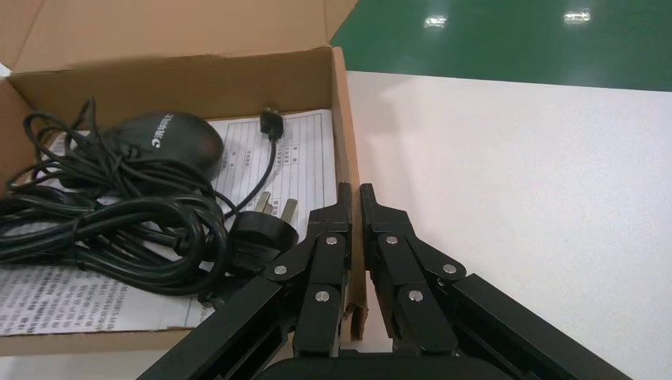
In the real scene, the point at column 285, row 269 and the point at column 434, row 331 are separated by 4.4 centimeters, point to point.
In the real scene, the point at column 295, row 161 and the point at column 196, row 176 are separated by 6.6 centimeters, point to point.
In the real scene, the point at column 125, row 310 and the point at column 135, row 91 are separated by 16.1 centimeters, point to point.
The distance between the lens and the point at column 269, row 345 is 9.2 centimeters.
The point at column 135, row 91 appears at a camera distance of 25.6 centimeters.
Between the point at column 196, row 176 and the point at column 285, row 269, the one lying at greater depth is the point at column 196, row 176.
